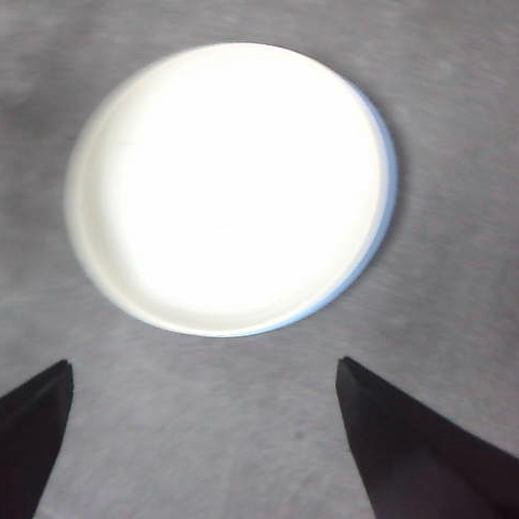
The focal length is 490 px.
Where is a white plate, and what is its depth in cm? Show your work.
Position in the image: (228, 186)
Edges: (65, 190), (396, 190)
Size in pixels = 396 − 65 = 331 px
Physical size ≈ 24.2 cm
Distance = focal length × physical size / size in pixels = 490 × 24.2 / 331 = 35.8 cm
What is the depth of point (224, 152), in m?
0.355
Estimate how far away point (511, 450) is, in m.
0.262
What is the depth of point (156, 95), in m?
0.375
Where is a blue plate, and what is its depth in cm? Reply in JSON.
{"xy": [382, 201], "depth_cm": 30.2}
